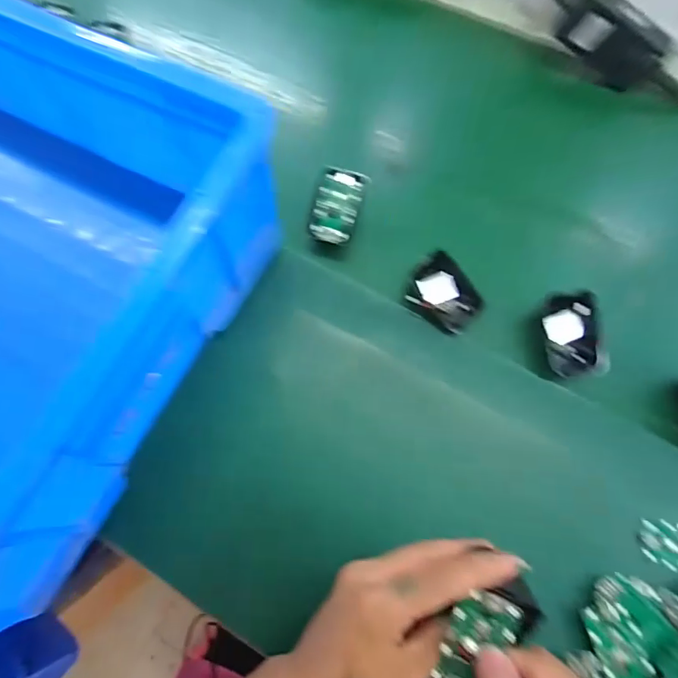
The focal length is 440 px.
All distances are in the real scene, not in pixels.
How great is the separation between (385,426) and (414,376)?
0.055 meters

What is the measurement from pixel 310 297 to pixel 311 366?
71mm

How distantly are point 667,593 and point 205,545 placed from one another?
0.364m

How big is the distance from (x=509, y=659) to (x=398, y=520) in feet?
0.548

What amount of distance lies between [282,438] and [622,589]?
29.3 centimetres

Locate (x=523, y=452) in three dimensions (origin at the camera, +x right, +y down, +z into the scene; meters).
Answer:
(0.142, 0.091, 0.352)

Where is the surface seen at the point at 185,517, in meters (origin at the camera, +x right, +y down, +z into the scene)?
(-0.142, 0.166, 0.386)

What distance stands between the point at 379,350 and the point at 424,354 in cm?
4.4

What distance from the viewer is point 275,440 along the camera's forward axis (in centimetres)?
43.0

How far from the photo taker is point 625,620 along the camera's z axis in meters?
0.315

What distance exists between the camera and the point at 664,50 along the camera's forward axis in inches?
19.61

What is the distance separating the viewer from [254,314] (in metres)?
0.440

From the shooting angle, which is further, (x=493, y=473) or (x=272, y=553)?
(x=272, y=553)

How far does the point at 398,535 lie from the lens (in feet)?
1.287

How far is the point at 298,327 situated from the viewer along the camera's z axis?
0.445 m

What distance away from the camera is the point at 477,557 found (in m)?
0.247

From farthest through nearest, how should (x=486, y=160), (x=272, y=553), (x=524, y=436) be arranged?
(x=486, y=160) → (x=272, y=553) → (x=524, y=436)

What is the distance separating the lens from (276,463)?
0.426m

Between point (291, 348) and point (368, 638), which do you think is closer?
point (368, 638)

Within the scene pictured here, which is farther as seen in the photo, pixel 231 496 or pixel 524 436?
pixel 231 496

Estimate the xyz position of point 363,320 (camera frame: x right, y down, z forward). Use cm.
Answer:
(2.3, -1.6, 43.9)

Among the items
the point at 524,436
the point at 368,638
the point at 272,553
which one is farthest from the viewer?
the point at 272,553

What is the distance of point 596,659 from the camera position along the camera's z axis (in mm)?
310
